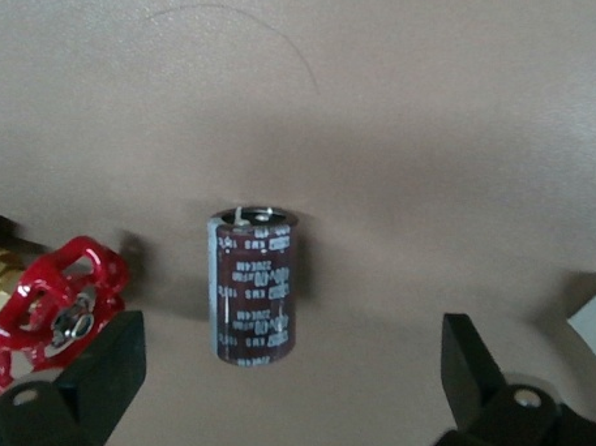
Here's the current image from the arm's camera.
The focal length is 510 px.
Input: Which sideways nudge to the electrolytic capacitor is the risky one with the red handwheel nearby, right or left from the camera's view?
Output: Left.
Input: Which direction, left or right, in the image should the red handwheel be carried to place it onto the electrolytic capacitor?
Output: Right.
